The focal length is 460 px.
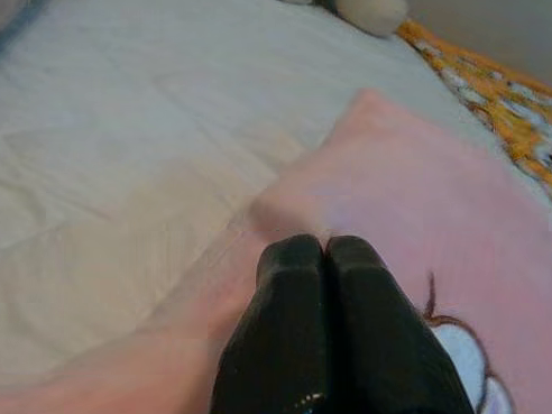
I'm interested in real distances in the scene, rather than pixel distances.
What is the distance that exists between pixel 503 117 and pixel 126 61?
86.5cm

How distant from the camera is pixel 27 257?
0.291 meters

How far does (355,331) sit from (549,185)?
890 millimetres

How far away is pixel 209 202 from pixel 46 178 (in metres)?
0.126

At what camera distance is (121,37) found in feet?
1.868

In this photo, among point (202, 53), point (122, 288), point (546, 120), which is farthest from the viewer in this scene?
point (546, 120)

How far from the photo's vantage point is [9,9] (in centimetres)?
40.6

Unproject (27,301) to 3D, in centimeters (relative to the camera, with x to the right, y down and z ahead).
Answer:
(-14.5, 5.5, 26.8)

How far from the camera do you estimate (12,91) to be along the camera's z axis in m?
0.402

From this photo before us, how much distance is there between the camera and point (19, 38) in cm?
46.6

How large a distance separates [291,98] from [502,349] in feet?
1.816

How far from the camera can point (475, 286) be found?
143 mm

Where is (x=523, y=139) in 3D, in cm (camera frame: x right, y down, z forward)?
(53.6, -14.6, 98.3)

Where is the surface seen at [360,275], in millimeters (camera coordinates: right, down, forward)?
(14, 11, 76)

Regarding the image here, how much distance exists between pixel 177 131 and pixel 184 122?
2.1 cm

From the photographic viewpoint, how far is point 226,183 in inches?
16.79

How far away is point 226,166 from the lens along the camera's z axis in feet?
1.473

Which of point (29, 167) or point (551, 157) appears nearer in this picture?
point (29, 167)

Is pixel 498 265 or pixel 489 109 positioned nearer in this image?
pixel 498 265

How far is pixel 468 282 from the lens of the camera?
0.467 feet

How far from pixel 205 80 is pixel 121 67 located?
0.344ft

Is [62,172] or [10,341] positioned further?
[62,172]

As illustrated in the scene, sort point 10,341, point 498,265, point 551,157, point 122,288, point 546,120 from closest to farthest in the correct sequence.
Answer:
point 498,265, point 10,341, point 122,288, point 551,157, point 546,120
